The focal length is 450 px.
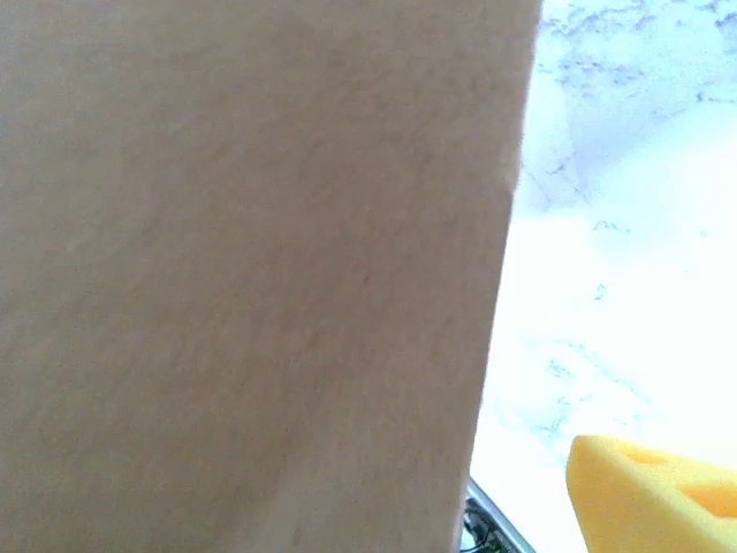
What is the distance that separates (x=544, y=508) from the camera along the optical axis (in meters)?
0.384

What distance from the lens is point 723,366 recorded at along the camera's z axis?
0.184 metres

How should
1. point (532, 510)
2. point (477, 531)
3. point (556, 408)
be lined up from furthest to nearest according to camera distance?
1. point (477, 531)
2. point (532, 510)
3. point (556, 408)

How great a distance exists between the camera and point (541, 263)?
0.956ft

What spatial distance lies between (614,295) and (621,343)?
2.7 cm

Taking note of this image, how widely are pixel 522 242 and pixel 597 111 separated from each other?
0.358 feet

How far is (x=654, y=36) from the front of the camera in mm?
175

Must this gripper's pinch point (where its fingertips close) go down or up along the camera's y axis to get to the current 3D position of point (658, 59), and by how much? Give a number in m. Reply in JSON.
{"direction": "up", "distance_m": 0.123}

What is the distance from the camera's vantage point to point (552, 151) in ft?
0.827

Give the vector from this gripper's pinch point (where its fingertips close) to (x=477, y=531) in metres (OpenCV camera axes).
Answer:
(0.130, 0.265, 0.445)

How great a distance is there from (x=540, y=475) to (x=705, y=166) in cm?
29.1

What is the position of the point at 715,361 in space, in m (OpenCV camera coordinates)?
(0.145, 0.034, 0.187)

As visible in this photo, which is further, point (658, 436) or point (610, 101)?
point (658, 436)

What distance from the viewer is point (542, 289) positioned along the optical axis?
0.300 meters

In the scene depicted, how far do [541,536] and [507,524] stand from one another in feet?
0.266

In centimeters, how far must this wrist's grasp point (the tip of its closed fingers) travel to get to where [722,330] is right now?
16.7

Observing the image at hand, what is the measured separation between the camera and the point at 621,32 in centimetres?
18.9

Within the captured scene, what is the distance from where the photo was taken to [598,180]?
0.224 metres

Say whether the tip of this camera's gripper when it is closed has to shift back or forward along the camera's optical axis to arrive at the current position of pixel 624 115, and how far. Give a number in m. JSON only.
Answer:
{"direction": "forward", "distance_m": 0.106}

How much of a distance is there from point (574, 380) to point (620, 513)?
0.239 metres

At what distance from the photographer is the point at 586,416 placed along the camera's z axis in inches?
11.33

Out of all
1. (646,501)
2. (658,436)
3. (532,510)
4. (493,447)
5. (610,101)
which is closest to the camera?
(646,501)

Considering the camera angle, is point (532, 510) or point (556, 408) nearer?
point (556, 408)

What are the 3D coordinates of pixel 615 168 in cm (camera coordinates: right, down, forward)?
(11.6, -5.2, 21.2)

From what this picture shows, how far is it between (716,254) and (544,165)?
0.110 m

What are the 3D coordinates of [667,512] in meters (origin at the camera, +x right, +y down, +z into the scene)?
(0.041, 0.032, 0.062)

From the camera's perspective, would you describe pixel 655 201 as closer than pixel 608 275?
Yes
